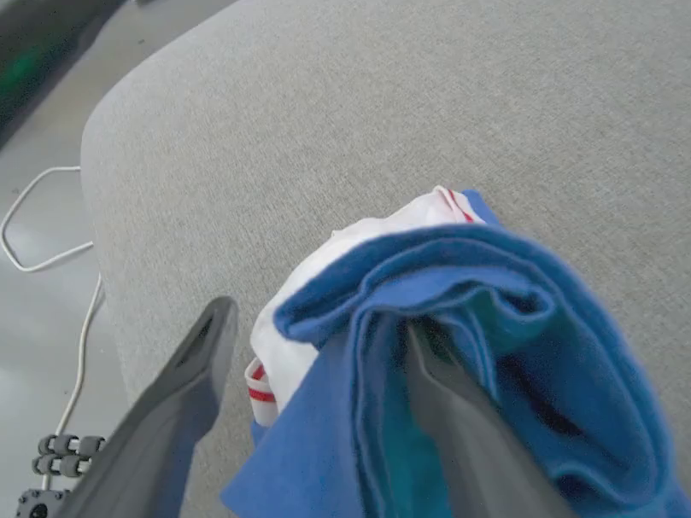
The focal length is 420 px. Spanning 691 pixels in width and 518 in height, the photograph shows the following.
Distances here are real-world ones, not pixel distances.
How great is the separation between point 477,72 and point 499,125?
46mm

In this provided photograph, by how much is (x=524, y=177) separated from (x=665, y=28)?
14.9 cm

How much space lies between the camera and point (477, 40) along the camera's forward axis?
275 mm

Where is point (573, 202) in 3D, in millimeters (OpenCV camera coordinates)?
(110, -27, 211)

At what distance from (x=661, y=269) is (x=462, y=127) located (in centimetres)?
11.8

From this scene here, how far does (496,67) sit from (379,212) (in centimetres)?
12.2

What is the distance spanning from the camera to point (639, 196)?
0.208m

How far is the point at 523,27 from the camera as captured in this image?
0.276m

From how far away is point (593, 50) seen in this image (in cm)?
26.0

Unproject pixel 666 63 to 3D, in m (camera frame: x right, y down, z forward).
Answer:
(0.186, -0.113, 0.249)

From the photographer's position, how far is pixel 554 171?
0.722 feet

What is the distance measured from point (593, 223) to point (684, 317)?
0.054 meters

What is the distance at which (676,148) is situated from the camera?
0.219m

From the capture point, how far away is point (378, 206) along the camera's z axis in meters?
0.227

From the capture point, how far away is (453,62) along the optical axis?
268 millimetres

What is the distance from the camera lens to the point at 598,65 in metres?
0.253

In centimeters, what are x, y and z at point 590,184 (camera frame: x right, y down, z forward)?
(12.1, -3.7, 21.4)

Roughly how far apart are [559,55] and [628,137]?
0.235 ft
